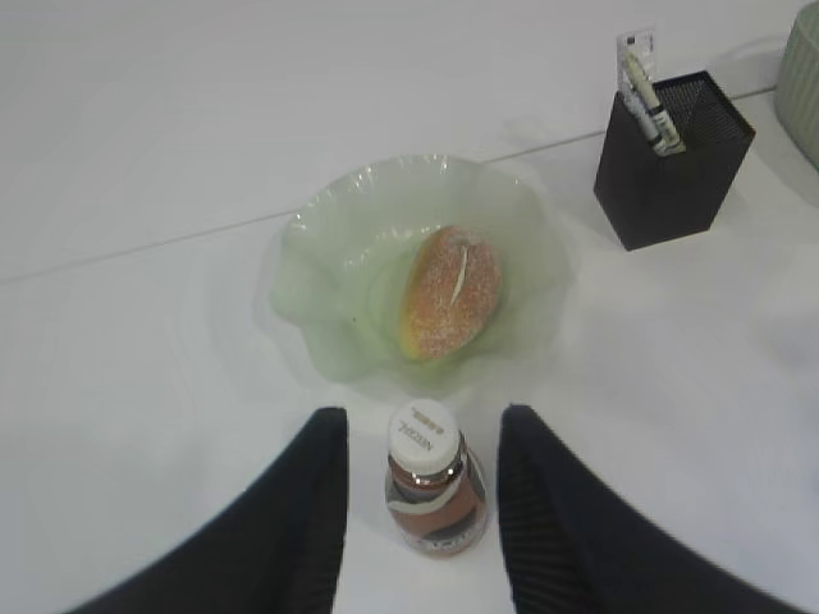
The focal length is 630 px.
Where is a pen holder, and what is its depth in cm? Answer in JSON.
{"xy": [673, 161], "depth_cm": 42.9}
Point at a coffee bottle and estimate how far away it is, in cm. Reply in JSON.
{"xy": [437, 493], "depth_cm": 29.8}
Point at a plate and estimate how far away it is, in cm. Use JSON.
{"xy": [307, 276], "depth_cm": 48.4}
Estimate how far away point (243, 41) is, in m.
0.724
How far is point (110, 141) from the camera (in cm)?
65.1
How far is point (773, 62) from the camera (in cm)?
62.0
